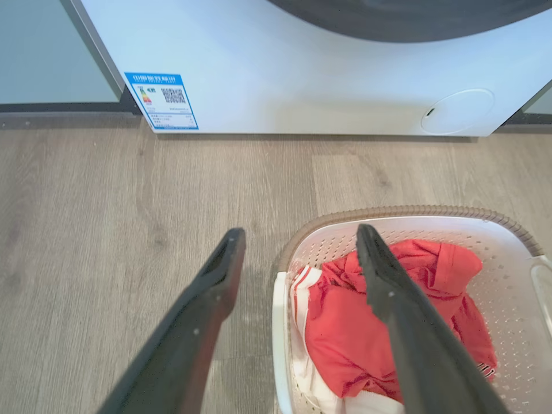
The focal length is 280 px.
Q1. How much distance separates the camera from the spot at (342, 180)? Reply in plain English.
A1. The camera depth at the spot at (342, 180) is 47.9 cm.

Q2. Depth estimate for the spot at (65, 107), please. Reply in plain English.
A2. The distance from the camera to the spot at (65, 107) is 44.0 cm.

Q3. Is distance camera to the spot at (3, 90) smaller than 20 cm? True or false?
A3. false

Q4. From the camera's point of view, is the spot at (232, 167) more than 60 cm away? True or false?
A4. false

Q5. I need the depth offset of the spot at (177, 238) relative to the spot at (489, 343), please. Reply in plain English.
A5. Seen from the camera, the spot at (177, 238) lies further off than the spot at (489, 343) by about 11.1 cm.

